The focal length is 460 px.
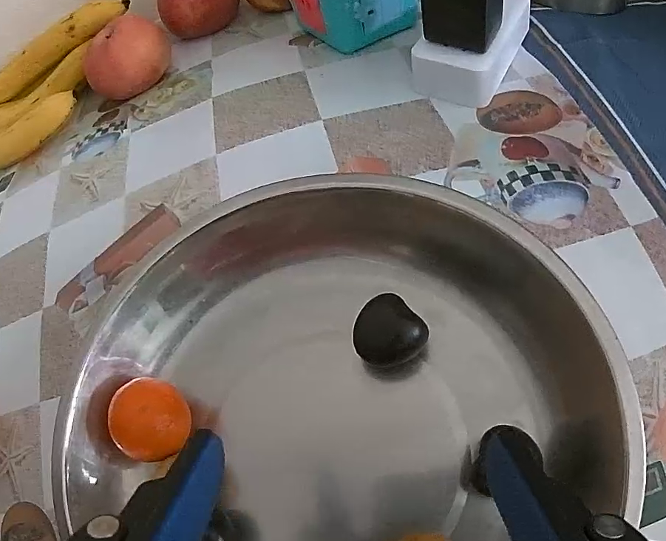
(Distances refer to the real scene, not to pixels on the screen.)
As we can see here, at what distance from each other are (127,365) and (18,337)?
0.117m

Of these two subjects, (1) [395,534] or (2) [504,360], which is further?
(2) [504,360]

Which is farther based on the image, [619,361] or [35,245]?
[35,245]

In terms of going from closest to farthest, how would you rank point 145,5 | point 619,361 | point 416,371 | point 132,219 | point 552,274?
point 619,361, point 552,274, point 416,371, point 132,219, point 145,5

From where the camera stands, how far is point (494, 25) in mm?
223

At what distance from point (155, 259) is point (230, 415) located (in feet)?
0.257

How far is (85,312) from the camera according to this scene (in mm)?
236

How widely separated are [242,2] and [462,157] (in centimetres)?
29.4

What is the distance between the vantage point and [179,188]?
26.1cm

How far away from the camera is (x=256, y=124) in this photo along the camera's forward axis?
27.5cm

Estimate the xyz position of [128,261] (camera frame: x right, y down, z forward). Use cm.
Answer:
(-11.8, -0.7, 24.5)

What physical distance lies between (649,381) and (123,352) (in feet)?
0.779

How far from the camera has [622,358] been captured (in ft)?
0.445

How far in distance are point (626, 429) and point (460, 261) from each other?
0.096 meters

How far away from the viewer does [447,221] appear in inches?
7.24

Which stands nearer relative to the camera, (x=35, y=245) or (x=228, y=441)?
(x=228, y=441)

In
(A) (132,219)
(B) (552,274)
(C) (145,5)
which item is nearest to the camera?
(B) (552,274)

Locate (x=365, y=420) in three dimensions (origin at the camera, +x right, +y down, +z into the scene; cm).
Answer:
(1.3, 6.1, 17.8)

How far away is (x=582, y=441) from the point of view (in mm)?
142

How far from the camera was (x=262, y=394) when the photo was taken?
19.2 centimetres

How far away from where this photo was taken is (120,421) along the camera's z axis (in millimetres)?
168

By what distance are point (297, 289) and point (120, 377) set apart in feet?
0.308

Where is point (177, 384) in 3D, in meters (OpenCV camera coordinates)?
(-0.073, 0.052, 0.199)
